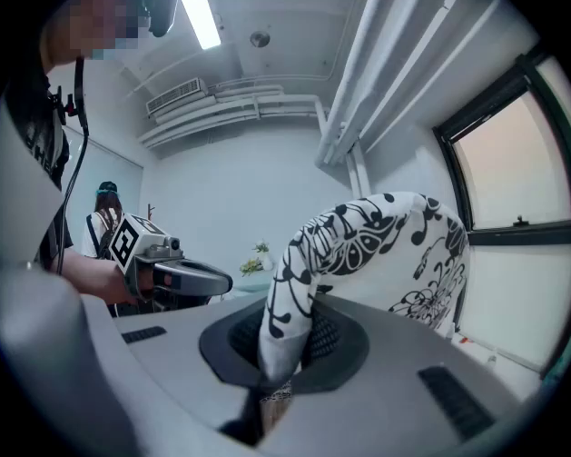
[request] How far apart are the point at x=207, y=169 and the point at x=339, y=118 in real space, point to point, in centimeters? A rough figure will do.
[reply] Approx. 180cm
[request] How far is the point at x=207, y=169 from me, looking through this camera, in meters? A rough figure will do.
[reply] Approx. 1.75m
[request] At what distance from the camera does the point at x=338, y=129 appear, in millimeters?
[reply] Approx. 1053mm
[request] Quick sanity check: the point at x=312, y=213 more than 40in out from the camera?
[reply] Yes
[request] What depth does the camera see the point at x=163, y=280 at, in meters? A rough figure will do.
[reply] Approx. 0.14m
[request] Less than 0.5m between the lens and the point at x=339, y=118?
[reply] No
